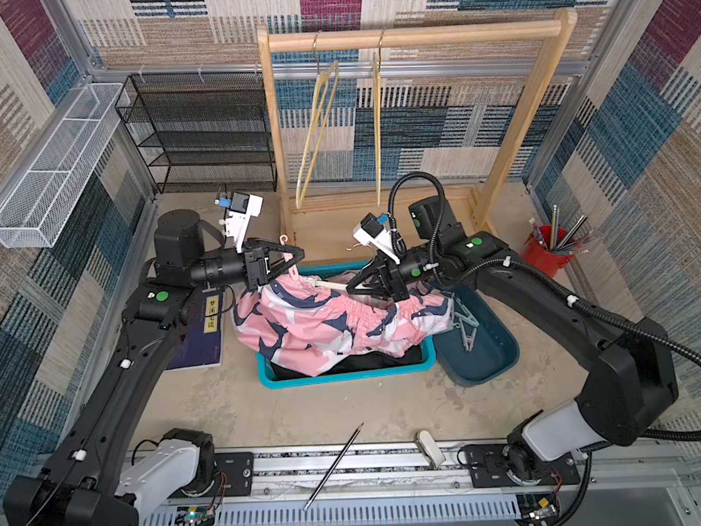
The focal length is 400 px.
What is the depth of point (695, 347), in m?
0.720
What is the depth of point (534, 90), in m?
0.769
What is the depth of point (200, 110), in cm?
106.5
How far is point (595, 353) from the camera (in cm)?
45.0
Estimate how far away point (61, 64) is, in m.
0.869
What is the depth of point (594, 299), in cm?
100.2
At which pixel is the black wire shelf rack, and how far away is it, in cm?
(196, 132), 111.6 cm
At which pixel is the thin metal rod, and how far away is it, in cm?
(353, 439), 79.0 cm
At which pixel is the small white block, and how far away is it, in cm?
(430, 451), 75.4 cm
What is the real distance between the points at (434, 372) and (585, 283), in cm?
49.4
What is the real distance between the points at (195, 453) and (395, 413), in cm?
39.8
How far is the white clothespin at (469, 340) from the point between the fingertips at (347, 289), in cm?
36.2
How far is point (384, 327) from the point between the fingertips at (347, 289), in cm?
9.5
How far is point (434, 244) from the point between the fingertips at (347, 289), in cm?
18.5
